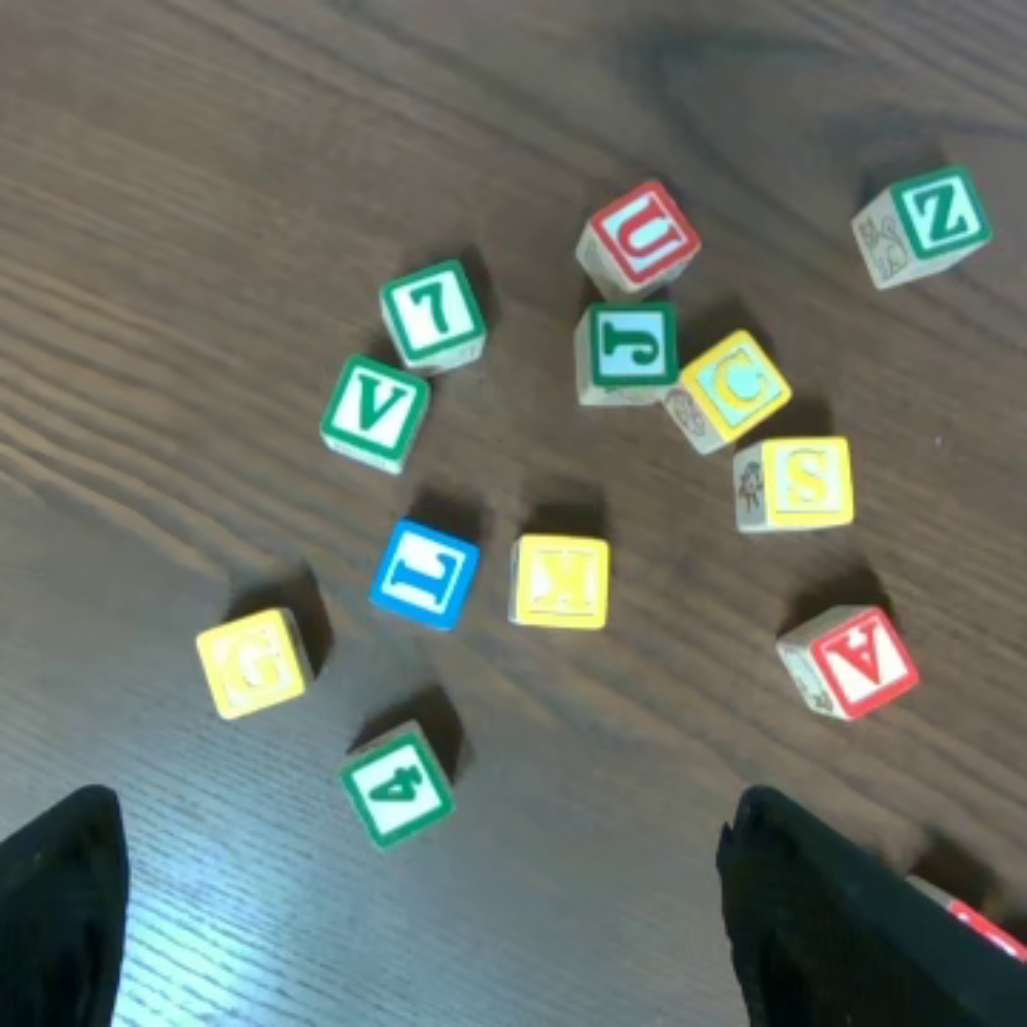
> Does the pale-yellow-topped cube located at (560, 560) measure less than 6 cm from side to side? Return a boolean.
true
